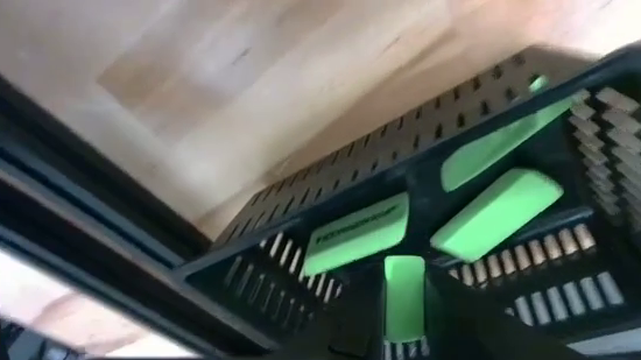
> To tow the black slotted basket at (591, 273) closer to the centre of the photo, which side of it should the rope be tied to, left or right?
Left.
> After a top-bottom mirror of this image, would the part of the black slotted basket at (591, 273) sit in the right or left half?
Right.
